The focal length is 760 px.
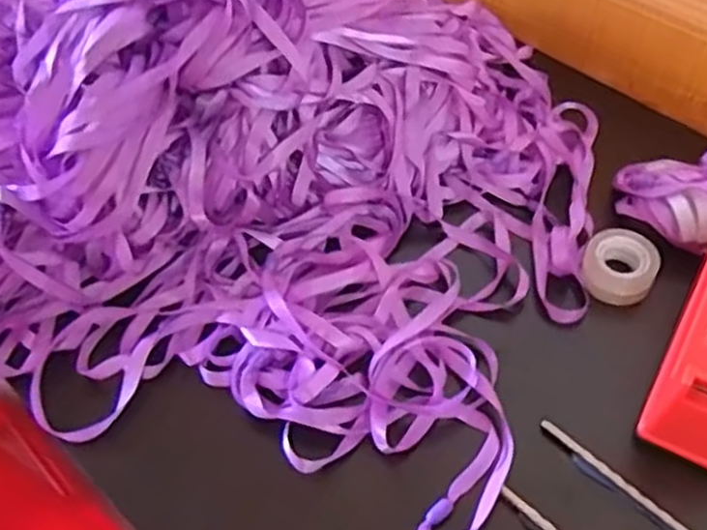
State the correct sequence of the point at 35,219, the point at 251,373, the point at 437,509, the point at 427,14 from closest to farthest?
the point at 437,509 < the point at 251,373 < the point at 35,219 < the point at 427,14

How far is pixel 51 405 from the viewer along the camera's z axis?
1.567 ft

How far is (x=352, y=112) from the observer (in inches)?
21.12

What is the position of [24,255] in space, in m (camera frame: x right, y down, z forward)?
(-0.212, -0.006, 0.506)

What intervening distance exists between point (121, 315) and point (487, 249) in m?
0.252

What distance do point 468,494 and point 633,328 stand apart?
0.179 metres

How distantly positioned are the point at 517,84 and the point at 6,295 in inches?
16.40

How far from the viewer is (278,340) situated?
467mm

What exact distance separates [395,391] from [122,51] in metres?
0.264

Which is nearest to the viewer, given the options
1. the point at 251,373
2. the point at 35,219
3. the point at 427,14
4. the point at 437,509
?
the point at 437,509

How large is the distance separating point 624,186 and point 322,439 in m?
0.279

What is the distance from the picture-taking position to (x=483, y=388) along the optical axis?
1.492 ft

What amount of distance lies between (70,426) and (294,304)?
0.502 feet

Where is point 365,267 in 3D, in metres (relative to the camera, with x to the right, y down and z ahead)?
(0.008, 0.002, 0.491)

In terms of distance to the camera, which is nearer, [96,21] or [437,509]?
[437,509]

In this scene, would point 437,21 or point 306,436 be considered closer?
point 306,436

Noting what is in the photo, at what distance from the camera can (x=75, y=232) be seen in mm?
487

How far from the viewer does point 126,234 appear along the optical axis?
490mm

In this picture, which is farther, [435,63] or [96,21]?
[435,63]

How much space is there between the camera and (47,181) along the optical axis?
47.1cm

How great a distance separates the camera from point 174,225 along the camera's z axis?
51.0 cm

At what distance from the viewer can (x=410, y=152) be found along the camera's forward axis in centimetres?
55.3

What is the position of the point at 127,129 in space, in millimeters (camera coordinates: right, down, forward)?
(-135, -82, 468)
